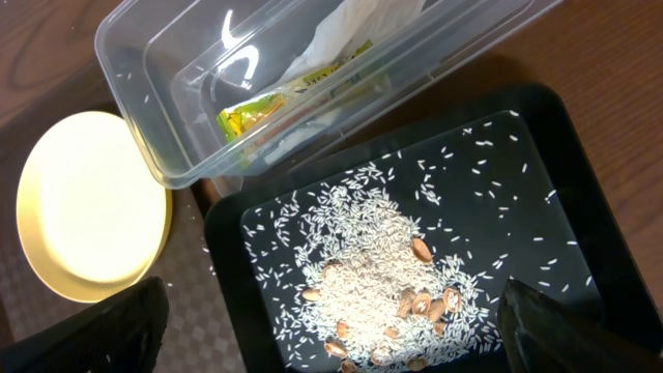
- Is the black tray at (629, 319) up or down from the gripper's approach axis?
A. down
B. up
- A
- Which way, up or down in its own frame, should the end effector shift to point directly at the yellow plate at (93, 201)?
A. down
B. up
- A
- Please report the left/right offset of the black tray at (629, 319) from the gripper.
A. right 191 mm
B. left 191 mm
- A
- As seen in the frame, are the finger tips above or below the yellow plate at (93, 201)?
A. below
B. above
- A
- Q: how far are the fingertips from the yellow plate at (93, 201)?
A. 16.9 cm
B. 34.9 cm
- B
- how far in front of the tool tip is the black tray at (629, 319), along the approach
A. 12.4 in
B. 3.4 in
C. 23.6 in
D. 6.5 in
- B
